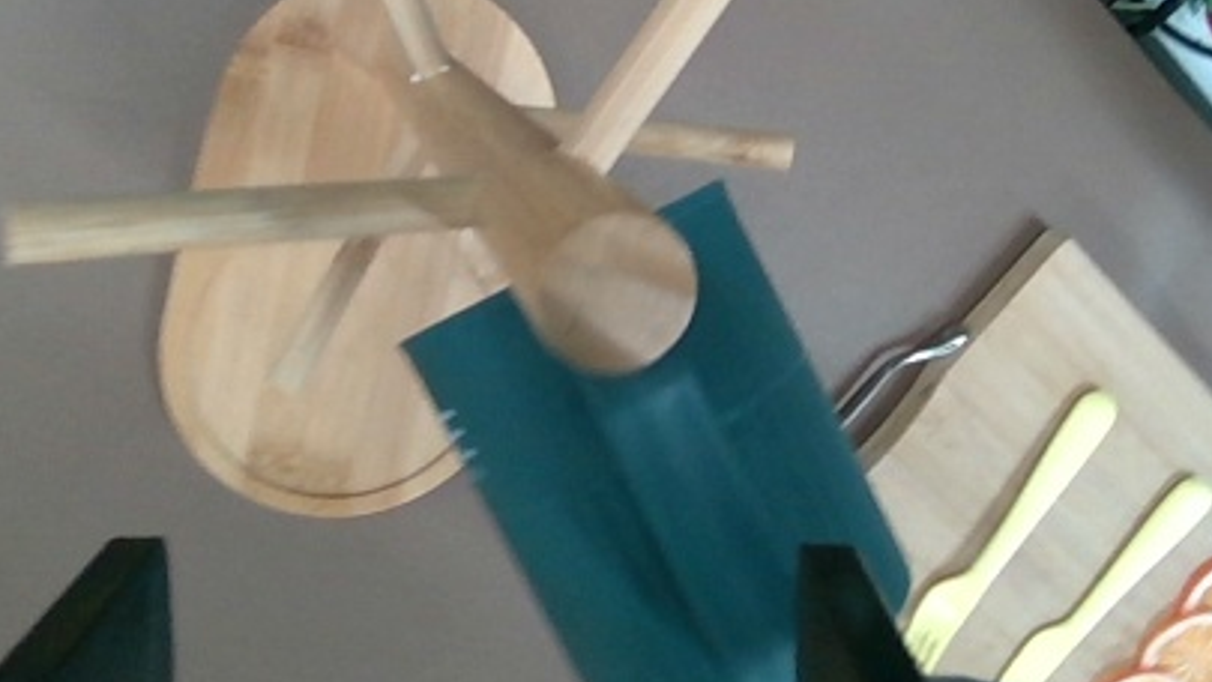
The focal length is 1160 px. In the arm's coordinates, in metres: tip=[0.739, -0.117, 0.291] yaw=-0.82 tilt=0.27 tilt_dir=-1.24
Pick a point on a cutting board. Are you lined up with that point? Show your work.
Cutting board: pixel (1054, 333)
Spot straight below the gripper: (340, 200)
Offset right in the picture ≈ 0.308 m
Offset up in the picture ≈ -0.080 m
Picture right, in the arm's axes = (cos(yaw), sin(yaw)) = (cos(-0.82), sin(-0.82)) = (0.682, -0.731)
Picture up, in the arm's axes = (-sin(yaw), cos(yaw)) = (0.731, 0.682)
Move = offset right × picture right + offset up × picture up = 0.308 × (0.682, -0.731) + (-0.080) × (0.731, 0.682) = (0.152, -0.280) m
Goal = tip + move = (0.739, -0.117) + (0.152, -0.280) = (0.891, -0.397) m
Length of the move = √(0.152² + (-0.280)²) = 0.319 m
Lined up (within 0.02 m)? 0.319 ≥ 0.02, so no
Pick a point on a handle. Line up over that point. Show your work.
Handle: pixel (1087, 423)
Spot straight below the gripper: (340, 200)
Offset right in the picture ≈ 0.325 m
Offset up in the picture ≈ -0.123 m
Picture right, in the arm's axes = (cos(yaw), sin(yaw)) = (cos(-0.82), sin(-0.82)) = (0.682, -0.731)
Picture up, in the arm's axes = (-sin(yaw), cos(yaw)) = (0.731, 0.682)
Move = offset right × picture right + offset up × picture up = 0.325 × (0.682, -0.731) + (-0.123) × (0.731, 0.682) = (0.132, -0.321) m
Goal = tip + move = (0.739, -0.117) + (0.132, -0.321) = (0.871, -0.438) m
Length of the move = √(0.132² + (-0.321)²) = 0.347 m
Already lined up (within 0.02 m)? 0.347 ≥ 0.02, so no
